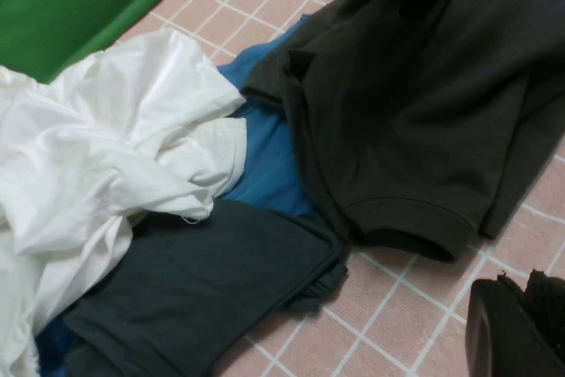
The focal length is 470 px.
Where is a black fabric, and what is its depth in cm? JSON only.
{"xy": [203, 275], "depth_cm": 32.2}
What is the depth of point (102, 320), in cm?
30.4
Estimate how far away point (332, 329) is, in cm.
32.9
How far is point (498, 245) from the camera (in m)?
0.336
